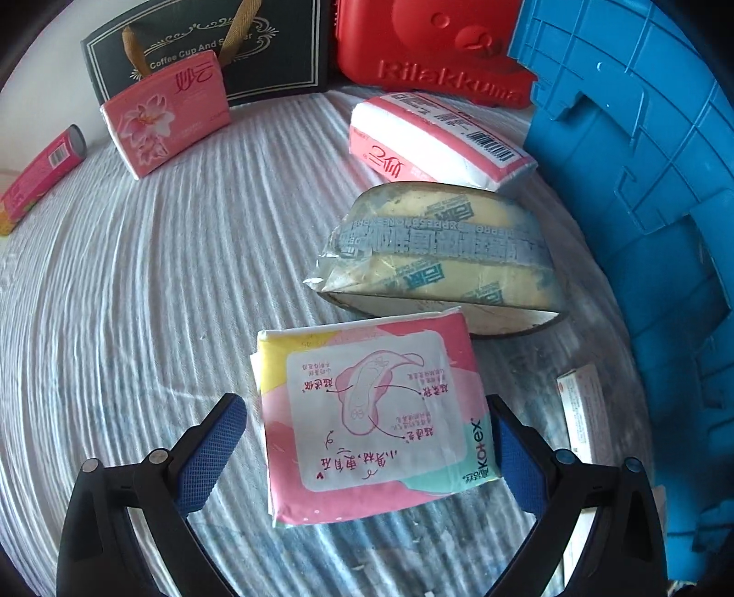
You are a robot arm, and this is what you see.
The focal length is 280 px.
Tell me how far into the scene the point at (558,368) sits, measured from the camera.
14.8 cm.

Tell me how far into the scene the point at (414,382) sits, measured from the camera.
9.1 cm.

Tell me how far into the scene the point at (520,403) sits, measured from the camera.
13.8 cm.

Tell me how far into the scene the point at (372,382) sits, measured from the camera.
9.0 cm.

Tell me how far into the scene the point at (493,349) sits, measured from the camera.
14.9 cm.

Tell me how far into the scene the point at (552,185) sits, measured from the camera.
22.3 cm.

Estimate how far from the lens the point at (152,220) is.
16.6 cm.

